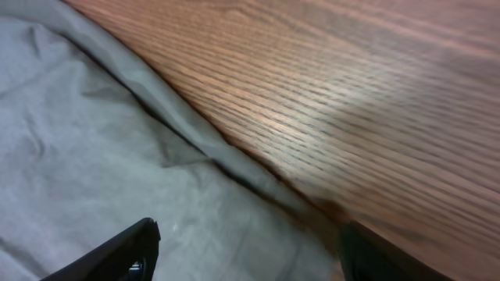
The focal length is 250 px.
The gripper's remaining advance to be level with the grey garment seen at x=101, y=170 is 9.7 cm.
The side-to-side move that centers the gripper on the grey garment is 11.5 cm left.
